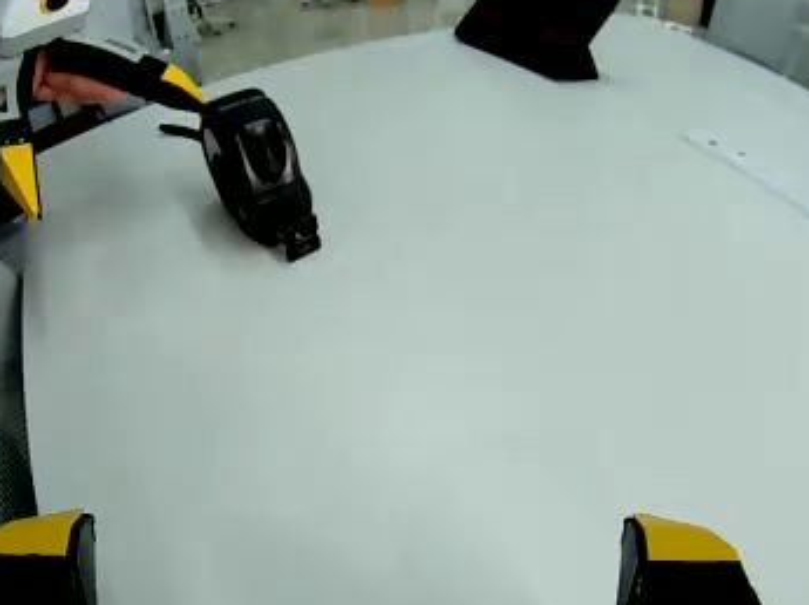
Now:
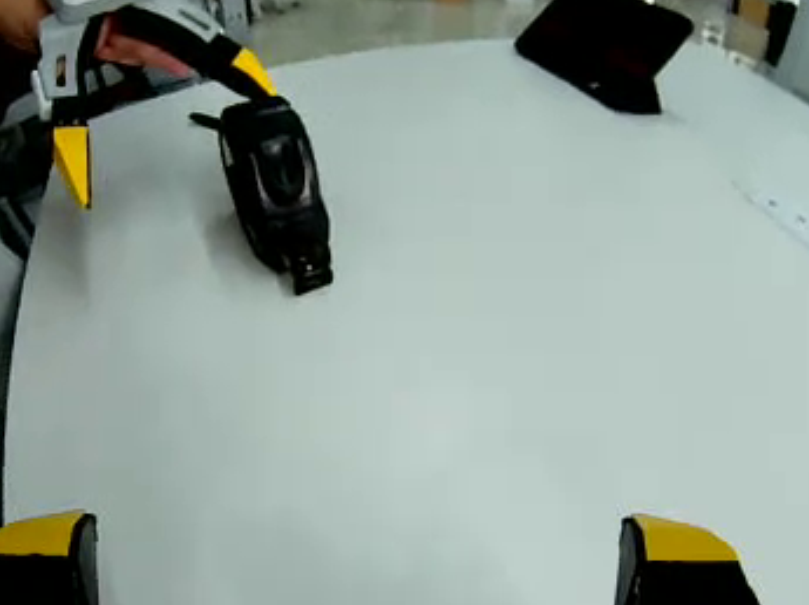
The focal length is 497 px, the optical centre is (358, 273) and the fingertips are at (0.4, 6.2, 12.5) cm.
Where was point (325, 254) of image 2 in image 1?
[312, 222]
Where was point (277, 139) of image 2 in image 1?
[260, 122]
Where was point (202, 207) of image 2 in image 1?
[188, 201]
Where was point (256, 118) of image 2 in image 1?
[237, 107]
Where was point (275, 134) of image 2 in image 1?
[257, 119]
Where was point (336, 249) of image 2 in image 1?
[319, 222]
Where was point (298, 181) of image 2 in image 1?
[281, 159]
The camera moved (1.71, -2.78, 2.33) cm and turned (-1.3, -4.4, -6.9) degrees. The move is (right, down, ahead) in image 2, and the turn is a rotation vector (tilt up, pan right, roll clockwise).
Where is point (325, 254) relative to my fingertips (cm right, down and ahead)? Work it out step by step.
In image 1: (312, 222)
Lens distortion: small
With the camera's turn undone = (312, 222) rotated by (1.3, 4.4, 6.9) degrees = (357, 208)
Shift in y = 208 − 254 = -46 px
Pixels from centre = 208 − 273 = -65 px
Depth = (focal length × move down − pixels from centre × move ahead) / shift = (497 × (-2.78) − (-65) × 2.33) / (-46) = (-1381.66 − (-151.45)) / (-46) = -1230.21 / (-46) = 26.7 cm
Right of the camera = (x − centre x) × depth / focal length = (325 − 358) × 26.7 / 497 = -1.8 cm
Down from the camera = (y − centre y) × depth / focal length = (254 − 273) × 26.7 / 497 = -1.0 cm
From the fingertips = (right, down, depth) − fingertips = (-1.8, -1.0, 26.7) − (0.4, 6.2, 12.5) = (-2.2, -7.2, 14.2) cm
Between the fingers? no
